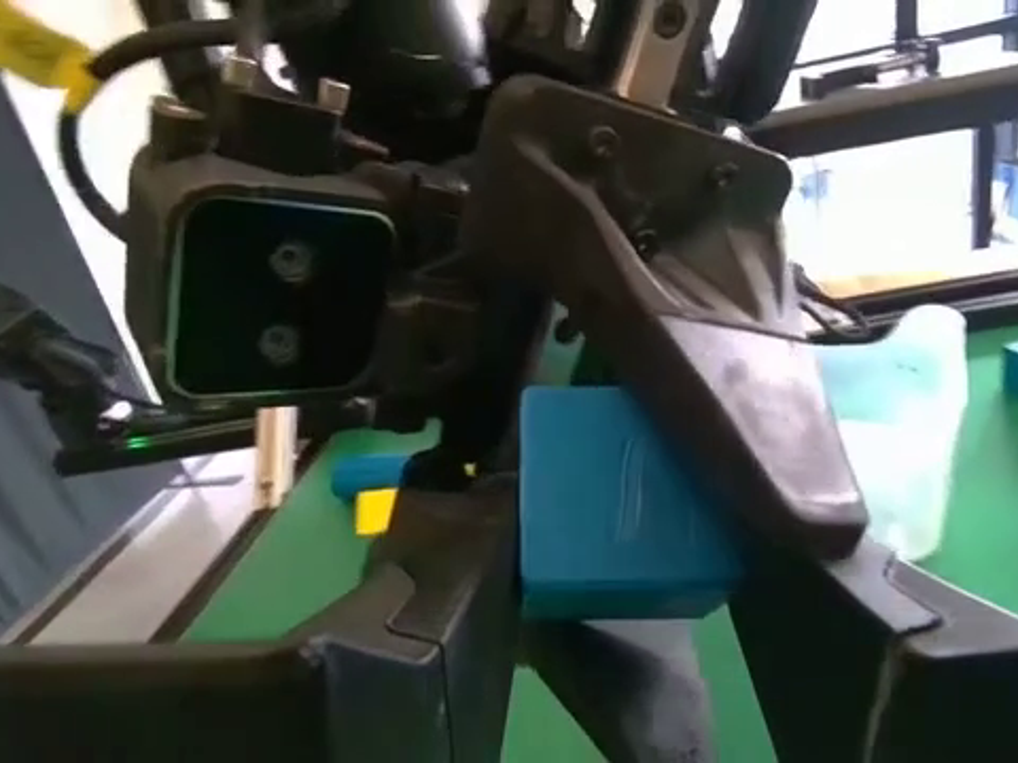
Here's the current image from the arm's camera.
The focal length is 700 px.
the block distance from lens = 4 inches
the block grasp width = 1 inch
